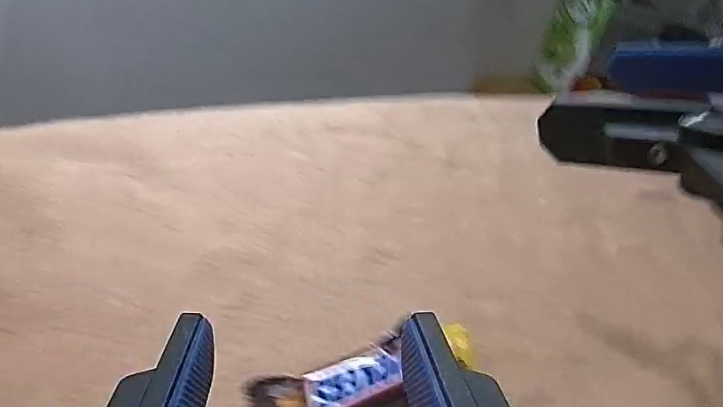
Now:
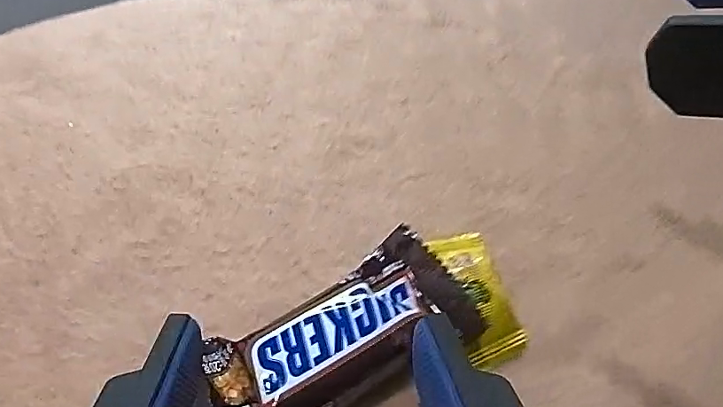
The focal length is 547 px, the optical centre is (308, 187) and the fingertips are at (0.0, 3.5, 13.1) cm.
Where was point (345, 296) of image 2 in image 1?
[370, 356]
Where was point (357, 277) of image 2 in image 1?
[378, 345]
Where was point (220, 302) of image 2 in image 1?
[283, 354]
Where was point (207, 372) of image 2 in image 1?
[275, 397]
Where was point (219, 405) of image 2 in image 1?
out of view
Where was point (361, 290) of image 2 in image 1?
[381, 353]
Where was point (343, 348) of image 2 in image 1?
[369, 388]
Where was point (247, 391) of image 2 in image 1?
out of view
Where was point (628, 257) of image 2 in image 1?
[573, 354]
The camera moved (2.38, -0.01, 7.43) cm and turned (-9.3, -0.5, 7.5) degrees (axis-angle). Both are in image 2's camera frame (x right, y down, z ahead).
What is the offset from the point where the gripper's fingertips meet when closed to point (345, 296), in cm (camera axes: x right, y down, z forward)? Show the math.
In image 1: (370, 356)
Lens distortion: too large to triangulate
Depth by eye ≈ 14.2 cm
Right of the camera = (x − centre x) × depth ÷ focal length = (345 − 308) × 14.2 ÷ 547 = 1.0 cm
Down from the camera = (y − centre y) × depth ÷ focal length = (296 − 187) × 14.2 ÷ 547 = 2.8 cm
From the fingertips = (right, down, depth) − fingertips = (1.0, 2.8, 14.2) − (0.0, 3.5, 13.1) = (1.0, -0.7, 1.1) cm
Is that point where the fingertips would close? maybe
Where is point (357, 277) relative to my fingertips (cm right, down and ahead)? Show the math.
In image 1: (378, 345)
Lens distortion: too large to triangulate
Depth by eye ≈ 15.2 cm
Right of the camera = (x − centre x) × depth ÷ focal length = (357 − 308) × 15.2 ÷ 547 = 1.4 cm
Down from the camera = (y − centre y) × depth ÷ focal length = (277 − 187) × 15.2 ÷ 547 = 2.5 cm
From the fingertips = (right, down, depth) − fingertips = (1.4, 2.5, 15.2) − (0.0, 3.5, 13.1) = (1.4, -1.0, 2.1) cm
Is that point where the fingertips would close? no
